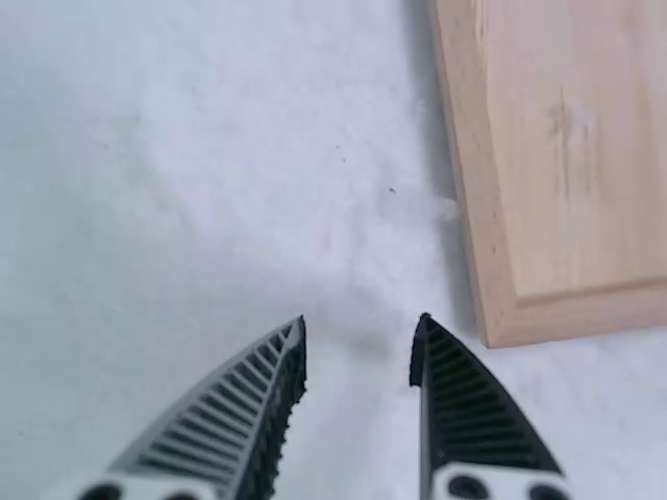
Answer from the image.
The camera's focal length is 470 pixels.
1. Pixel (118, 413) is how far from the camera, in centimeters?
The camera is 14.8 cm from pixel (118, 413).
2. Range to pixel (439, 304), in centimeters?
Depth: 14.0 cm.
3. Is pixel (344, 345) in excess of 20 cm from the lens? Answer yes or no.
No
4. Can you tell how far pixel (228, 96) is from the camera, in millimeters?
Approximately 141 mm.
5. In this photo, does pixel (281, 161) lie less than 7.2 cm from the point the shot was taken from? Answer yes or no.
No
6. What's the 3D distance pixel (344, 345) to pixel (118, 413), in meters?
roughly 0.074 m
